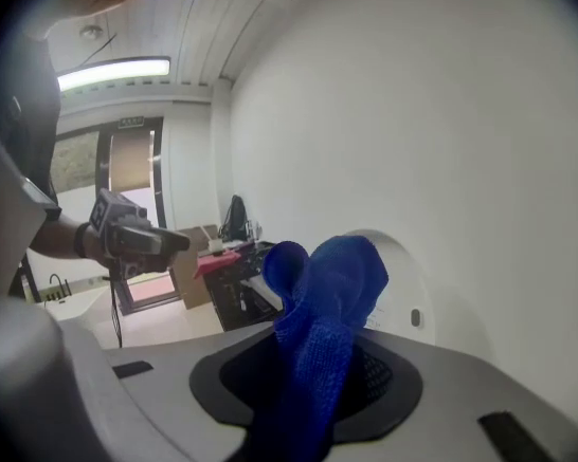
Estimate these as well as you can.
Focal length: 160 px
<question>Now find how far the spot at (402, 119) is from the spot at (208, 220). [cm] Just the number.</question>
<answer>194.8</answer>
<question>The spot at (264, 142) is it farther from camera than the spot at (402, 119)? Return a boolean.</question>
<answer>True</answer>
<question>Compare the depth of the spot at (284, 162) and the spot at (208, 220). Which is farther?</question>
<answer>spot at (208, 220)</answer>
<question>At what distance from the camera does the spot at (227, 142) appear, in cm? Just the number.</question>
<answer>163.5</answer>
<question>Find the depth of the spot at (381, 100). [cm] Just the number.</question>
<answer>34.7</answer>
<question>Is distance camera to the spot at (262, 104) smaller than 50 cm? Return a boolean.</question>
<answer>False</answer>
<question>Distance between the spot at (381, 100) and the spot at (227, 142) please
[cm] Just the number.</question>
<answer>171.6</answer>
